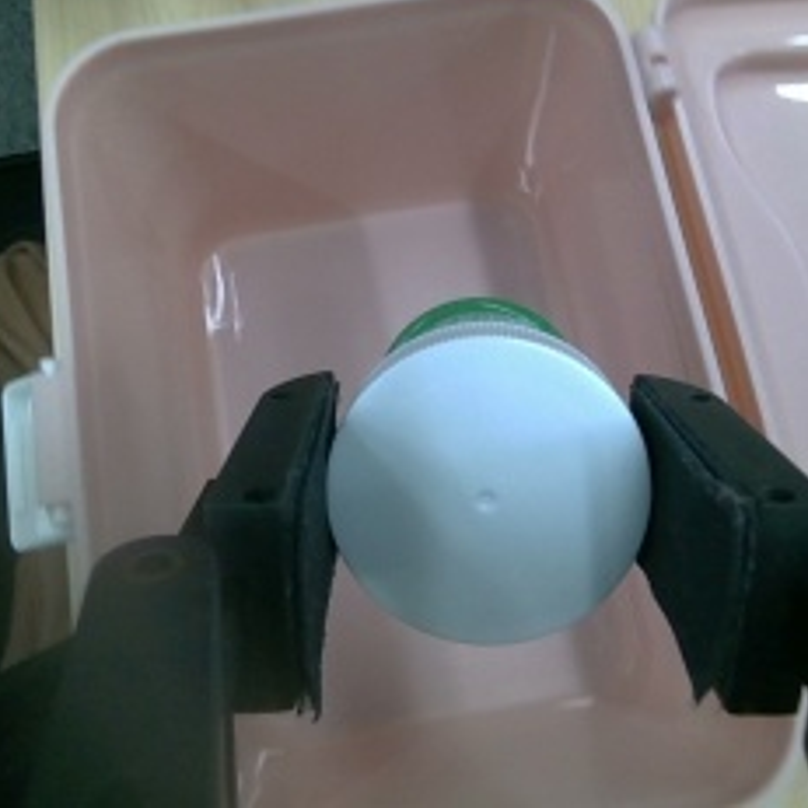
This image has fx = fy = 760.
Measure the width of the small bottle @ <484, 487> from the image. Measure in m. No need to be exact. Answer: 0.04 m
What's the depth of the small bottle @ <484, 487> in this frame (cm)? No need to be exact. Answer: 9 cm
